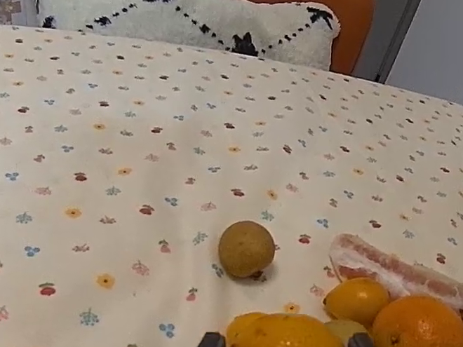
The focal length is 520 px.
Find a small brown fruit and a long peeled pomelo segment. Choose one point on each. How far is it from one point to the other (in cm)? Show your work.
Small brown fruit: at (245, 251), depth ≈ 23.5 cm
Long peeled pomelo segment: at (405, 275), depth ≈ 25.4 cm
Difference across the image ≈ 7.8 cm
Depth difference = 25.4 − 23.5 = 1.9 cm
Straight-line distance = √(difference across the image² + depth difference²) = √(7.8² + 1.9²) = 8.0 cm
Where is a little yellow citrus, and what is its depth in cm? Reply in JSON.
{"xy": [358, 301], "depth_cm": 23.1}
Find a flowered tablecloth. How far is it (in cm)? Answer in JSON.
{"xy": [31, 174], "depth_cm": 25.3}
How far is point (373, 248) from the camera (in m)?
0.273
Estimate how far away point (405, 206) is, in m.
0.349
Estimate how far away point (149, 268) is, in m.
0.229
